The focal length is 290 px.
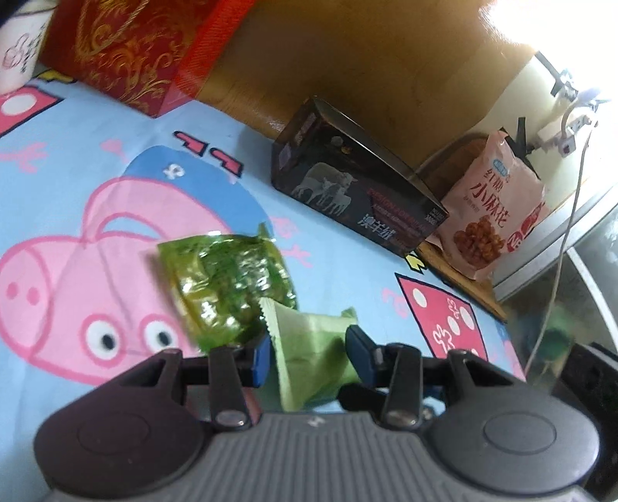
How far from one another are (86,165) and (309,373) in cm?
20.3

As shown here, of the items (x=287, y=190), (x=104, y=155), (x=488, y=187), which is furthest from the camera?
(x=488, y=187)

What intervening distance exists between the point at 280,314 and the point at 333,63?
0.347 m

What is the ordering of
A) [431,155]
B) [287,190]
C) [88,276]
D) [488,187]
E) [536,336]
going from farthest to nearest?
1. [536,336]
2. [431,155]
3. [488,187]
4. [287,190]
5. [88,276]

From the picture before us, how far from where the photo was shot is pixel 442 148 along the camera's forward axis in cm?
43.2

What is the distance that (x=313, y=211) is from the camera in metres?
0.300

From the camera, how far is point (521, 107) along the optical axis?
14.42 inches

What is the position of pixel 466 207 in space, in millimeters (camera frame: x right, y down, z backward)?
(253, -97, -431)

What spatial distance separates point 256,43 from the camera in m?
0.287

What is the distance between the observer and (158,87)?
0.681 ft

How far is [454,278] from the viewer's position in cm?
42.9

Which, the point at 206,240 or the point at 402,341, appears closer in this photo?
the point at 206,240

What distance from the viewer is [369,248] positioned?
0.328 m

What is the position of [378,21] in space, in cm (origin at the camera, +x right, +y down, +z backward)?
(8.1, -31.6, -26.6)

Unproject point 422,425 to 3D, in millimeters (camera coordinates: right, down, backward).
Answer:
(26, 39, -58)

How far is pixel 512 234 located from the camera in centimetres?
44.8

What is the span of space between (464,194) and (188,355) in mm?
461

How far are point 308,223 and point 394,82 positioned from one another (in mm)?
255

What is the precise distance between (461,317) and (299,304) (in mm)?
293

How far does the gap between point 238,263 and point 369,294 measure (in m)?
0.139

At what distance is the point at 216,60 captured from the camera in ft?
0.906

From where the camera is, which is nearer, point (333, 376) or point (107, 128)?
point (333, 376)
